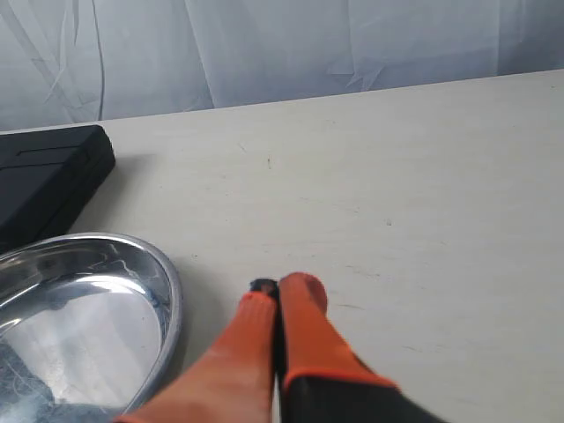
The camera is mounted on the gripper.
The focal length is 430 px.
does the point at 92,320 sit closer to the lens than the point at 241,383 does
no
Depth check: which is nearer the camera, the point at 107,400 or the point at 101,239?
the point at 107,400
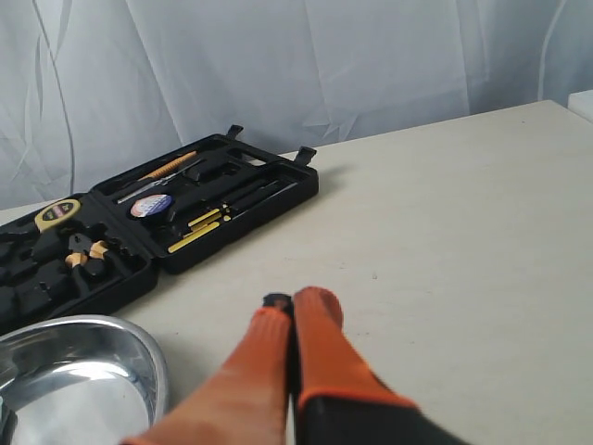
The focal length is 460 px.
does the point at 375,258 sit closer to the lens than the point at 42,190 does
yes
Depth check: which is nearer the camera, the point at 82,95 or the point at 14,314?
the point at 14,314
